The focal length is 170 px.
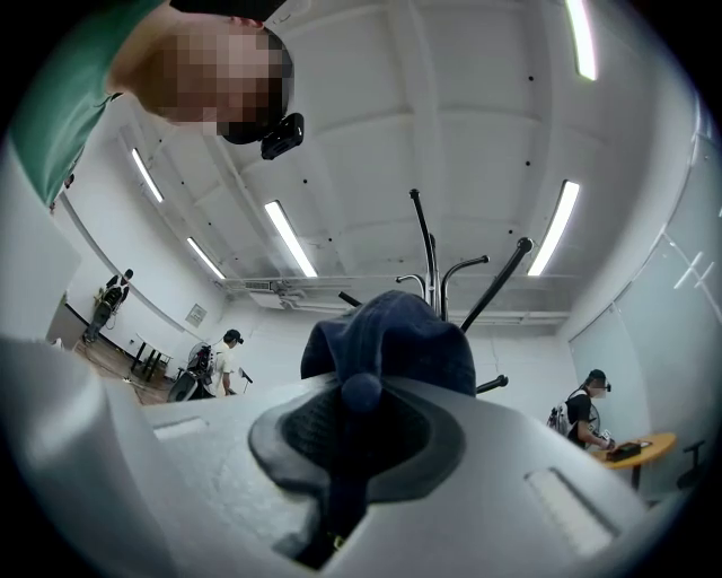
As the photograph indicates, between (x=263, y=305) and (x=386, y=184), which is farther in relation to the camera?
(x=263, y=305)

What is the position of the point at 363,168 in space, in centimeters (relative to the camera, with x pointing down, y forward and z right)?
(-167.2, 210.8, 2.1)

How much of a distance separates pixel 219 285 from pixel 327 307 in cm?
372.1

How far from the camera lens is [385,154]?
1.910 m

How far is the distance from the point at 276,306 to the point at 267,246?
1445 millimetres

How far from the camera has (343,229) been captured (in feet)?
9.558

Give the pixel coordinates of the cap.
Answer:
(388, 338)

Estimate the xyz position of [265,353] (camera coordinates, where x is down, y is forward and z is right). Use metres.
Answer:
(1.434, 3.249, -2.087)

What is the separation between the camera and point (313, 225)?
287.4 centimetres

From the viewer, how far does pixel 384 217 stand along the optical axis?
2638 mm

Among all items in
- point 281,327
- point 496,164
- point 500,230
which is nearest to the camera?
point 496,164

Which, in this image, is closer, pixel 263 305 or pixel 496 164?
pixel 496 164

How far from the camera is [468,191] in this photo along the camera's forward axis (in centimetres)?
199.4

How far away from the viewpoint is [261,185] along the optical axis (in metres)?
2.368

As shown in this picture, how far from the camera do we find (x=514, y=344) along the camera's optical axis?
7.385ft

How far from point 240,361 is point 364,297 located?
320.8cm

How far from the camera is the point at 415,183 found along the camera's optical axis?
2.128 metres

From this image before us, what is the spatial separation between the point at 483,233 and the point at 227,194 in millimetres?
4515
